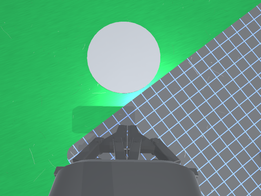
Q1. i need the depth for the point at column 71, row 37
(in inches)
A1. The point at column 71, row 37 has a depth from the camera of 8.8 inches.

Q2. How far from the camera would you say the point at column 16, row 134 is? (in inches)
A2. Seen from the camera, the point at column 16, row 134 lies at a depth of 8.3 inches.

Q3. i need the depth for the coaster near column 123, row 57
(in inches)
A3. The photo places the coaster near column 123, row 57 at a depth of 8.6 inches.

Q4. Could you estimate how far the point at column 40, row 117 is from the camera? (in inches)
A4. In this image, the depth of the point at column 40, row 117 is roughly 8.4 inches.

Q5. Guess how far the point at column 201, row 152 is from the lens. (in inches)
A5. The photo places the point at column 201, row 152 at a depth of 8.4 inches.

